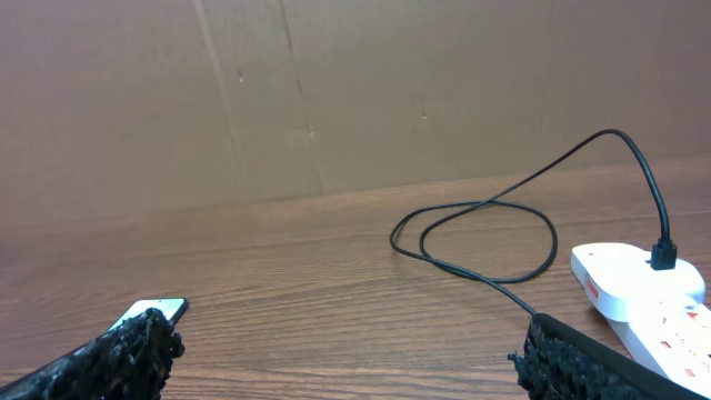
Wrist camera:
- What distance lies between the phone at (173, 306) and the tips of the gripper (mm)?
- 392 millimetres
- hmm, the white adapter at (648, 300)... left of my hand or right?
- right
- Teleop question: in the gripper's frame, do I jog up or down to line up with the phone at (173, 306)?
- down
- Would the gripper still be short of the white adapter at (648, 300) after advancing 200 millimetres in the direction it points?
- no
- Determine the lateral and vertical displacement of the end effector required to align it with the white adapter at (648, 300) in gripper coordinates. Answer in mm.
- right by 210 millimetres, down by 101 millimetres
